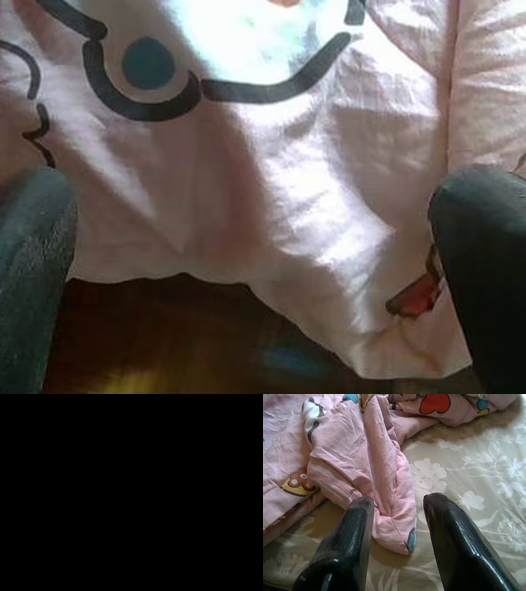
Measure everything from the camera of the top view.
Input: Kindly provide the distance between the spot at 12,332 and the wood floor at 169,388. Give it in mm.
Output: About 646 mm
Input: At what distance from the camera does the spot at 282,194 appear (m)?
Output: About 0.273 m
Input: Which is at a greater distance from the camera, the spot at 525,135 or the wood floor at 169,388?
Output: The wood floor at 169,388
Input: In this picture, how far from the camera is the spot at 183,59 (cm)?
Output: About 26.5 cm
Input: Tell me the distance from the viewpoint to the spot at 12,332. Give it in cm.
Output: About 6.8 cm
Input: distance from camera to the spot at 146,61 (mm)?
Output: About 271 mm
